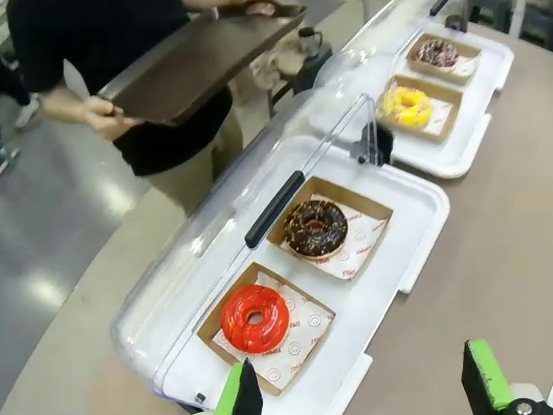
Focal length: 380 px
Prompt: To centre the cardboard box located at (436,91), which direction would be productive to pan, right or left?
a) left b) right
Response: b)

Prompt: To approach the cardboard box located at (436,91), should a gripper at the image's centre head left or right in the picture?
a) left b) right
Response: b)

